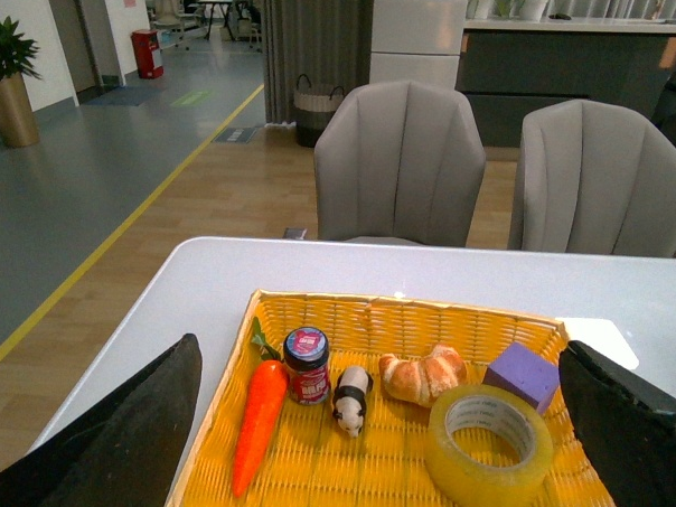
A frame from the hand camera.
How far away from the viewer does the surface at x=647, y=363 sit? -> 56 centimeters
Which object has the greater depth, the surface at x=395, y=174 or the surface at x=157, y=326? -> the surface at x=395, y=174
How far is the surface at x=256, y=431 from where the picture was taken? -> 43 centimeters
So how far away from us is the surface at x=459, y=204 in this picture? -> 107 centimeters
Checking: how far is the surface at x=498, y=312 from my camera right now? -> 54 centimeters
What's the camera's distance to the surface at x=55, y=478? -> 6 centimeters
